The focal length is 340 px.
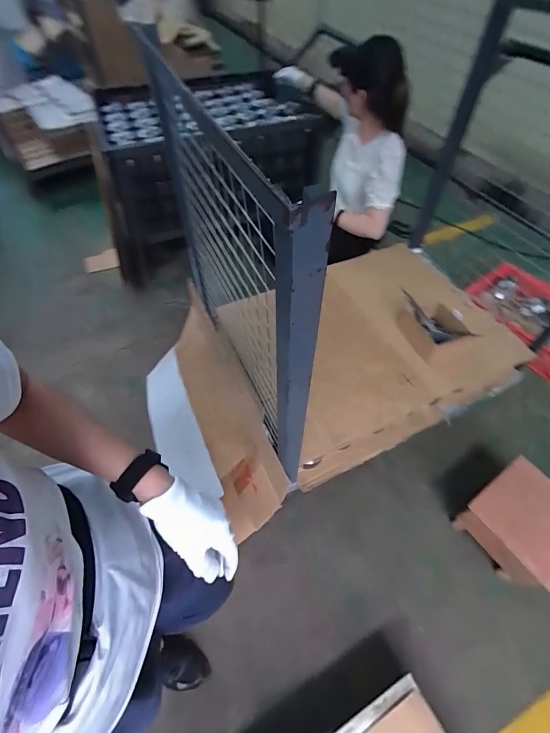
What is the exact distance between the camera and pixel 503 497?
1090 mm

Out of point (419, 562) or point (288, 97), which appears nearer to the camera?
point (419, 562)

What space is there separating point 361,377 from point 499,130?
1.241 metres

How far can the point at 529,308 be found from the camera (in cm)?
176.3

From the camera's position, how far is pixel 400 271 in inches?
50.05

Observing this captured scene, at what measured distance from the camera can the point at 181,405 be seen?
1378 millimetres

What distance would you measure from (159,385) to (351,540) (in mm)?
989

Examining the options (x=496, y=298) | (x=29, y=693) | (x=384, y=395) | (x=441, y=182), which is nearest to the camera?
(x=29, y=693)

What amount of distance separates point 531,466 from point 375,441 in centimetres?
50.2

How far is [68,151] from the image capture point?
1.701 metres

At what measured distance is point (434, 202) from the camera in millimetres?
1466

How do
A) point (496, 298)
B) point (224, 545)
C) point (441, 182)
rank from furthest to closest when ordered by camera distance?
point (496, 298) → point (441, 182) → point (224, 545)

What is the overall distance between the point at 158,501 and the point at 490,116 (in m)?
1.748

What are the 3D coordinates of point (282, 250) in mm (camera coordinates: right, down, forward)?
(12, -171, 498)

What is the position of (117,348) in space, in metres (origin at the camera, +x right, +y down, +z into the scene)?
(-0.736, -0.083, 1.585)

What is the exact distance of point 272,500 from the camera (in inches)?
41.86

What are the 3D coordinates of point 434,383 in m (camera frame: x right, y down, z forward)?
(0.525, 0.055, 1.119)

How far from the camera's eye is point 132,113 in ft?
4.947

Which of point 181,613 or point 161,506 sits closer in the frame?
point 161,506

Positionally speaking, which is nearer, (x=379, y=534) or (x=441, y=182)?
(x=379, y=534)

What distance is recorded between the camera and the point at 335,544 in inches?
51.33

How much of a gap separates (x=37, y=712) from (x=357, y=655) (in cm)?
108.5

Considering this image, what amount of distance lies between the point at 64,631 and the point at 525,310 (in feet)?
7.098
